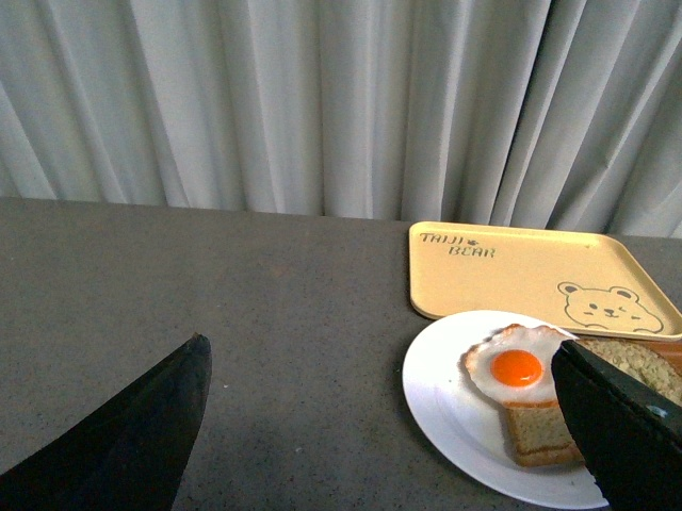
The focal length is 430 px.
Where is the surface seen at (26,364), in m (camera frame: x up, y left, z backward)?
(-0.105, 0.318, -0.426)

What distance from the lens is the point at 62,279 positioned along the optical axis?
0.557m

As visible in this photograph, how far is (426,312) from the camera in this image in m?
0.486

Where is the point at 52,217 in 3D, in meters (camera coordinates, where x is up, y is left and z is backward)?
(0.075, 0.491, -0.719)

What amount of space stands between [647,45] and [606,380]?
625 mm

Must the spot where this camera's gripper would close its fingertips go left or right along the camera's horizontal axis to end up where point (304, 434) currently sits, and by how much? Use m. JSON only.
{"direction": "left", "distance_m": 0.039}

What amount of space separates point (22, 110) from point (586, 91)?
2.707ft

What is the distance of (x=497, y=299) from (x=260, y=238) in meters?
0.354

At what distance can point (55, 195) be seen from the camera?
75.0 cm

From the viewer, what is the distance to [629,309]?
50.9cm

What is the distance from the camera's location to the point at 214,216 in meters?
0.727

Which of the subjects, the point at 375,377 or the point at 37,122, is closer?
the point at 375,377

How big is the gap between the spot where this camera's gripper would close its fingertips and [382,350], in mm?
351

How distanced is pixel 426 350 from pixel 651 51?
1.557ft

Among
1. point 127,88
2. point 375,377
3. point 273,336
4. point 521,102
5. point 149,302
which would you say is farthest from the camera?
point 127,88

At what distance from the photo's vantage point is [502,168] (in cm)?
63.0

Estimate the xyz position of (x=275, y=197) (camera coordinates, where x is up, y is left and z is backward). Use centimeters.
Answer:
(10.4, 10.6, -69.3)

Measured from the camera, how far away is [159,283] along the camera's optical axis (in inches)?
21.54

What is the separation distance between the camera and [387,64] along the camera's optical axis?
1.937 ft

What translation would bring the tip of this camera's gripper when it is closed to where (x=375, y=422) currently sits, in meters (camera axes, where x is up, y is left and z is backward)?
(-0.118, -0.021, -0.265)

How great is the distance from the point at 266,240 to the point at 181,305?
0.607ft

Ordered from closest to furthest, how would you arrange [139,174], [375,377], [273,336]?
1. [375,377]
2. [273,336]
3. [139,174]

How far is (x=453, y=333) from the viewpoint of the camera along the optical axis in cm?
43.5

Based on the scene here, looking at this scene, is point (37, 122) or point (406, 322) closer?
point (406, 322)

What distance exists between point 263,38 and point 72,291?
1.349 ft

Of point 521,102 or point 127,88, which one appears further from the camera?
point 127,88

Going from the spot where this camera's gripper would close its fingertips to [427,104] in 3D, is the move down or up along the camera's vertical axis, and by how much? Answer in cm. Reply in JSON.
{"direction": "up", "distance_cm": 23.9}
